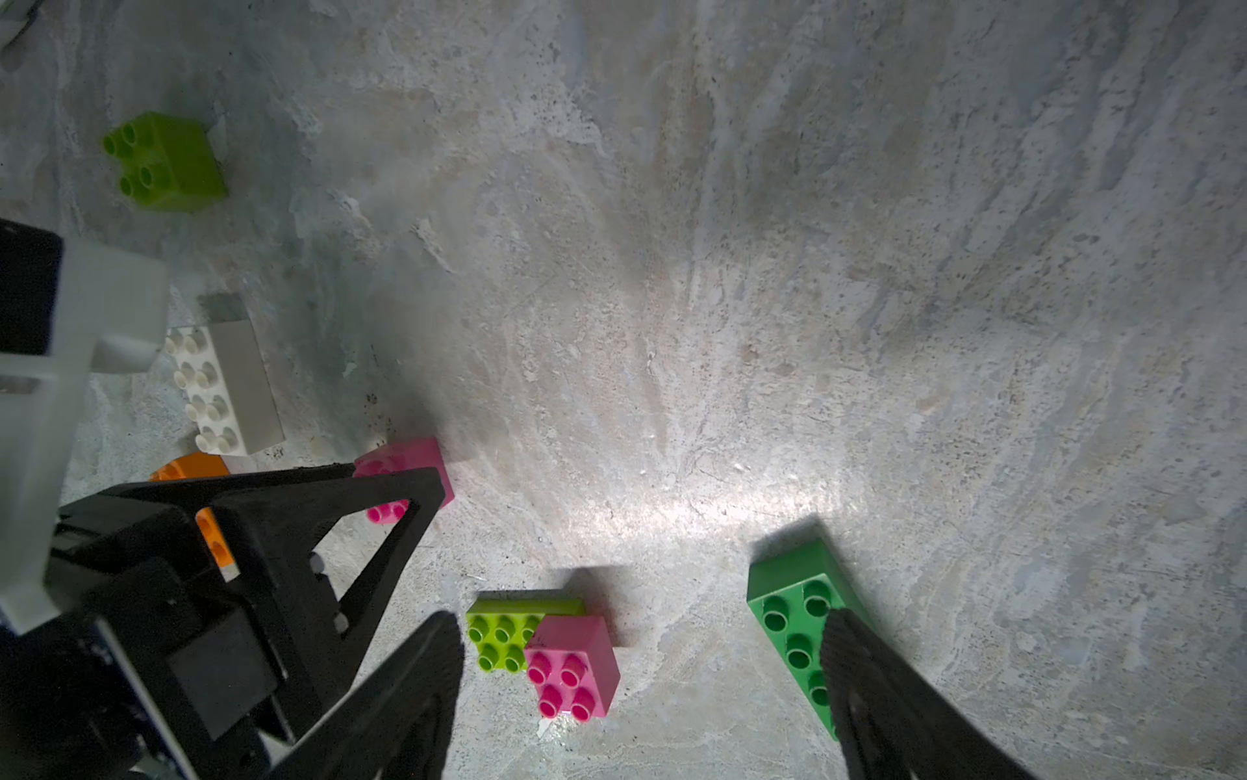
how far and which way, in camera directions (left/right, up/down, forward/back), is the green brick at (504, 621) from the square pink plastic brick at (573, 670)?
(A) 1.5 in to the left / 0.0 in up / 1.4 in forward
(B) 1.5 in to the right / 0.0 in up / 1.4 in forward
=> A
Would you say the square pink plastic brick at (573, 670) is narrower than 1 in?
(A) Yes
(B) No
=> B
